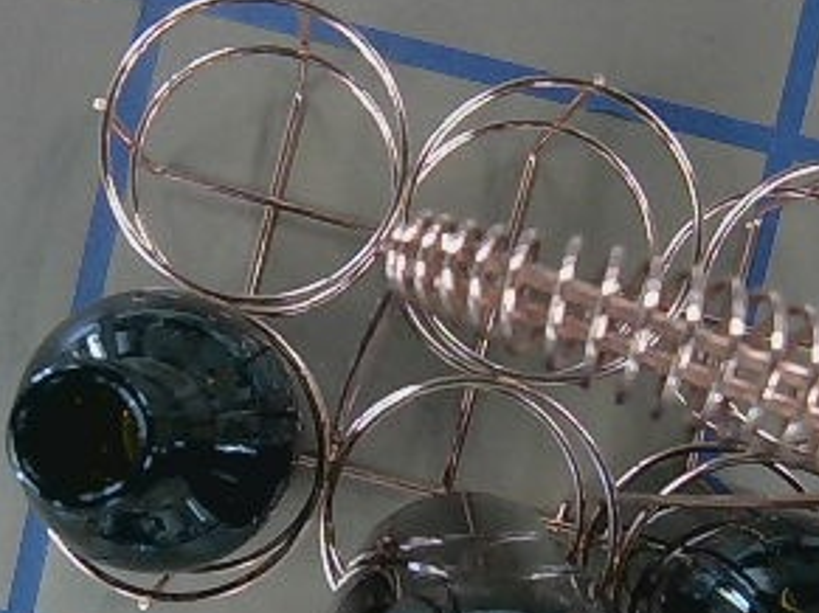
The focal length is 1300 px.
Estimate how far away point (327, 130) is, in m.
0.473
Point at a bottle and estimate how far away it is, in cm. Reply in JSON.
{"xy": [153, 431], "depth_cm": 22.8}
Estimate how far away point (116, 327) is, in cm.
31.1
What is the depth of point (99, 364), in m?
0.228
